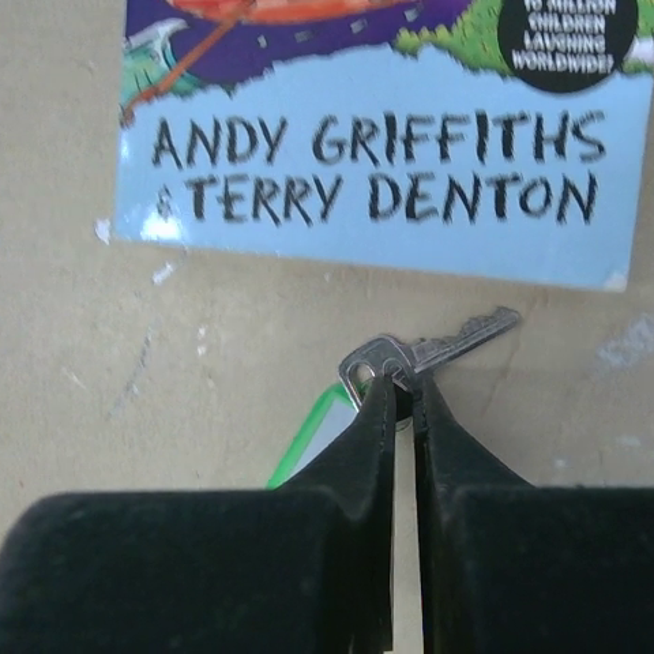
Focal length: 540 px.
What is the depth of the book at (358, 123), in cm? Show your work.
True size ≈ 12.9 cm
Edge pixels: (118, 104), (644, 146)
Size in pixels = √((644 − 118)² + (146 − 104)²) = 528 px
Depth = focal length × true size / size in pixels = 540 × 12.9 / 528 = 13.2 cm
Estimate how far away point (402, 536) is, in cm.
9.7
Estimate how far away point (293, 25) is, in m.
0.129
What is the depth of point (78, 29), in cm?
15.1
